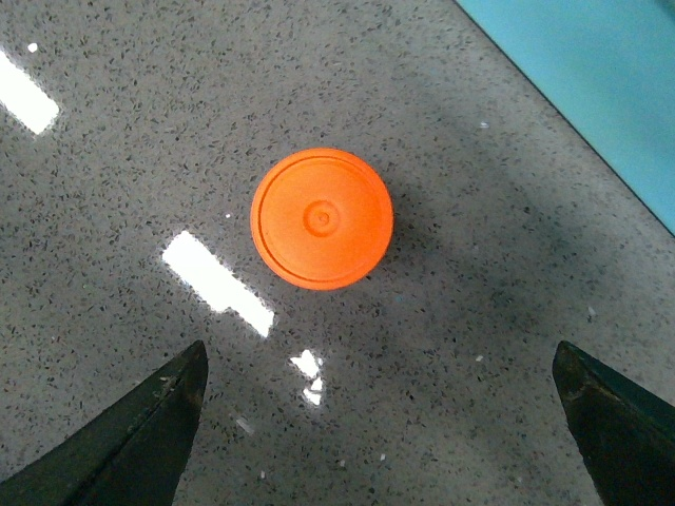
Is pixel (268, 481) more than 0.13 meters from where the picture was taken?
[A] No
[B] Yes
B

Is pixel (214, 125) more than 0.4 meters from where the picture was taken?
[A] No
[B] Yes
A

Is pixel (13, 364) more than 0.16 meters from where the picture was taken?
[A] No
[B] Yes
B

Is pixel (164, 443) more than 0.16 meters from where the picture was taken?
[A] No
[B] Yes
A

